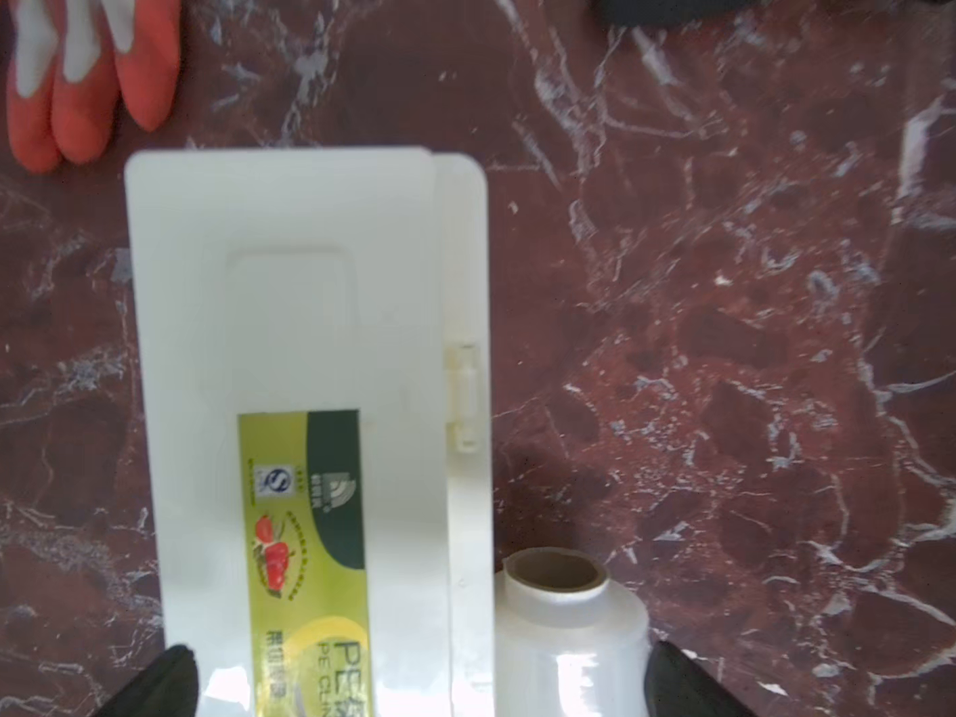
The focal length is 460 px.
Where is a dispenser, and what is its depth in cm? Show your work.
Position in the image: (306, 296)
Endpoints: (152, 485), (491, 478)
Apparent size = √((491 − 152)² + (485 − 478)²) = 339 px
True size ≈ 8.8 cm
Depth = focal length × true size ÷ apparent size = 460 × 8.8 ÷ 339 = 11.9 cm
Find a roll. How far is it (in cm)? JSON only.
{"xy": [572, 689], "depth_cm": 15.5}
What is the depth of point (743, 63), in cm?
20.1
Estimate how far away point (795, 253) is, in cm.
20.9
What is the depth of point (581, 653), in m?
0.155
